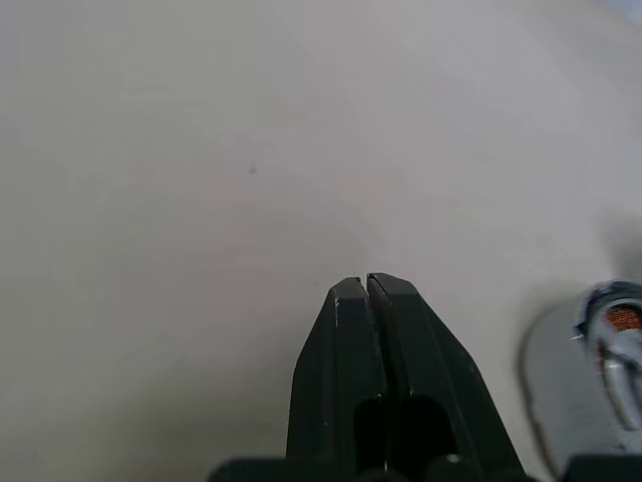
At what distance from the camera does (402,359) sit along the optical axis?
64mm

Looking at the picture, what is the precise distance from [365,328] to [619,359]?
0.409 ft

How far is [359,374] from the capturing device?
6.3 cm

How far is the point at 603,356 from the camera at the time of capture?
142 mm

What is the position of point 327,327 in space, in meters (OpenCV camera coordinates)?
(0.001, 0.016, 0.075)

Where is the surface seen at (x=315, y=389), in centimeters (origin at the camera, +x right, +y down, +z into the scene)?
(-0.1, 2.3, 6.3)

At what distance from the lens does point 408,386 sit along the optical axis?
0.200 feet

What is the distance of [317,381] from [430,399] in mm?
18

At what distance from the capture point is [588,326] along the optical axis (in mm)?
148

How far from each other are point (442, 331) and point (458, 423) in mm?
17

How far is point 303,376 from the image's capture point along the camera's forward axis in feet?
0.218

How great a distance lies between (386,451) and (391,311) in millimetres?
24

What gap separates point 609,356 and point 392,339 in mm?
120

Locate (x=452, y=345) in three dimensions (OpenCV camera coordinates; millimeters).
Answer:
(23, 18, 69)

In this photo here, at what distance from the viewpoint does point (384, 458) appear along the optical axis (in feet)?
0.206

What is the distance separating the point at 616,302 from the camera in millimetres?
154

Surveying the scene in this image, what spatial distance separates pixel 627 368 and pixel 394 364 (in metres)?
0.126

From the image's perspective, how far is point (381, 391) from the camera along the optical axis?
0.201ft
